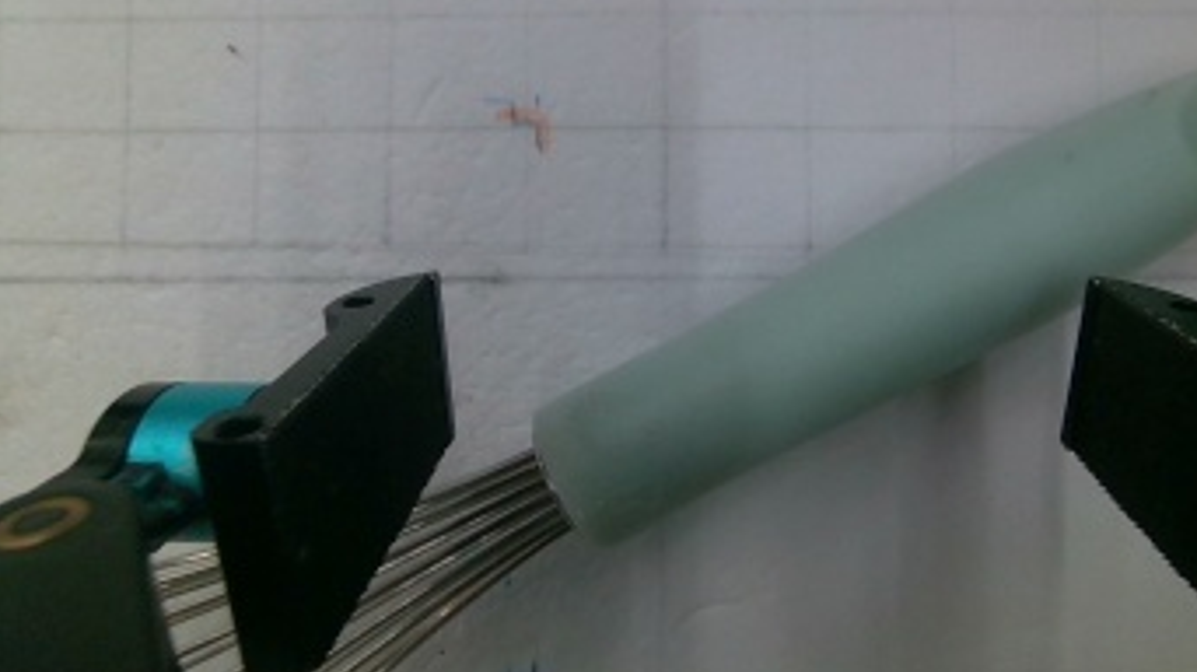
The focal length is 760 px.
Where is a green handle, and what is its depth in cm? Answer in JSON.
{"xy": [1072, 208], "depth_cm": 10.8}
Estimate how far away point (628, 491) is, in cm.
10.7
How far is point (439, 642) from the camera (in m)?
0.13
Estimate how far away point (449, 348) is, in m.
0.13
